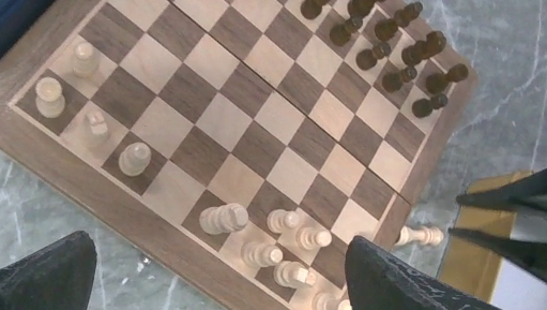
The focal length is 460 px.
Please give distance of the surface at x=420, y=158 from the surface at x=364, y=178. -> 57 millimeters.
Estimate the real-world distance between the surface at x=275, y=267 and the surface at x=77, y=88. -> 171 millimeters.
In terms of distance from the camera, by what margin does the surface at x=471, y=178 exceed the surface at x=77, y=88? -> 153 millimeters.
Along the viewing direction, how far away is the surface at x=275, y=267? -> 306 millimeters.
Depth reading at the surface at x=153, y=143? -> 294 millimeters.
Can you tell me which is farther away, the surface at x=180, y=248 or the surface at x=420, y=158? -> The surface at x=420, y=158.
From this vantage point, how far off is the surface at x=364, y=178? -> 354 millimeters.
